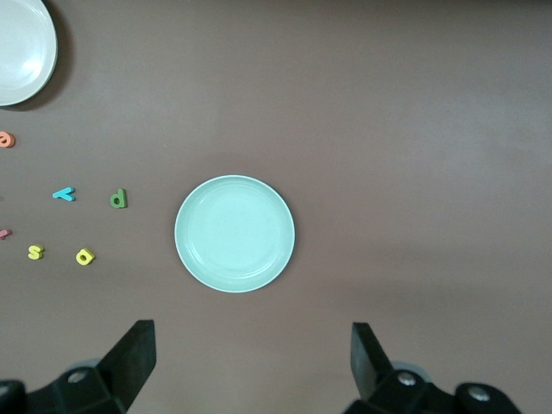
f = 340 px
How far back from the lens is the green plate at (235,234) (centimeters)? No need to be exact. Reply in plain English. The green plate at (235,234) is at a depth of 57 centimeters.
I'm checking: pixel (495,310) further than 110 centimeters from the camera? no
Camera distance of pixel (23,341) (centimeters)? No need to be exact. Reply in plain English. From the lens, pixel (23,341) is about 61 centimeters away.
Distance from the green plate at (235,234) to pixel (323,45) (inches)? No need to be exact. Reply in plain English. The estimated distance from the green plate at (235,234) to pixel (323,45) is 13 inches.
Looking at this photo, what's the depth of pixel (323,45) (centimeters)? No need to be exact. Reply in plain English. Pixel (323,45) lies at roughly 53 centimeters from the camera.
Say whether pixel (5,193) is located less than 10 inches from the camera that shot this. no
